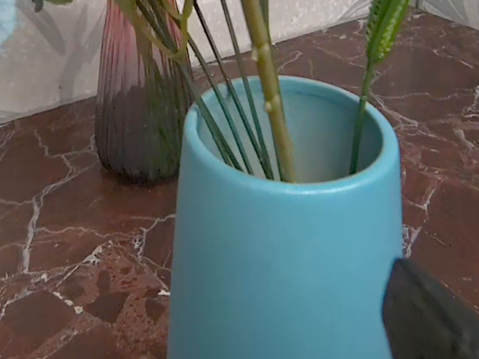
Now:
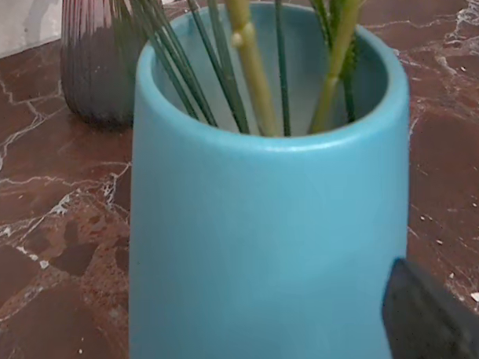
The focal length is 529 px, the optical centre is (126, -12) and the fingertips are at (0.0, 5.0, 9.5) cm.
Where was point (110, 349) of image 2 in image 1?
out of view
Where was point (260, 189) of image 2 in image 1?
[282, 224]
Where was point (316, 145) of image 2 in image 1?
[327, 190]
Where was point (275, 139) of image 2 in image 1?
[294, 184]
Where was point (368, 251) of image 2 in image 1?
[368, 279]
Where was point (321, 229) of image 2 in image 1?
[332, 257]
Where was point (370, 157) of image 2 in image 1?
[371, 200]
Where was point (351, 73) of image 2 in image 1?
[360, 132]
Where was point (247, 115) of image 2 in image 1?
[272, 165]
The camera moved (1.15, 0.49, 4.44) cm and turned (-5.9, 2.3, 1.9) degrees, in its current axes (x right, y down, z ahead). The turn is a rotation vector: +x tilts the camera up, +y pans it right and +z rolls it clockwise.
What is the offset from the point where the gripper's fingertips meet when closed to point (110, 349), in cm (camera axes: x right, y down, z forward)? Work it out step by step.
Match in image 1: out of view, so can't triangulate
Estimated depth ≈ 29.8 cm
Right of the camera ≈ -0.9 cm
Down from the camera ≈ 19.0 cm
From the fingertips = (right, down, depth) - fingertips = (-0.9, 19.0, 29.8) - (0.0, 5.0, 9.5) = (-0.9, 14.0, 20.3) cm
Would the fingertips close on that exact spot? no
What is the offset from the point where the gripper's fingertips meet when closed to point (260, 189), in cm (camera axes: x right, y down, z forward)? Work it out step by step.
Match in image 1: (282, 224)
Lens distortion: small, but non-square pixels can throw off triangulation
Estimated depth ≈ 11.5 cm
Right of the camera ≈ 2.9 cm
Down from the camera ≈ 4.1 cm
From the fingertips = (right, down, depth) - fingertips = (2.9, 4.1, 11.5) - (0.0, 5.0, 9.5) = (2.9, -0.9, 2.0) cm
Would the fingertips close on that exact spot? no
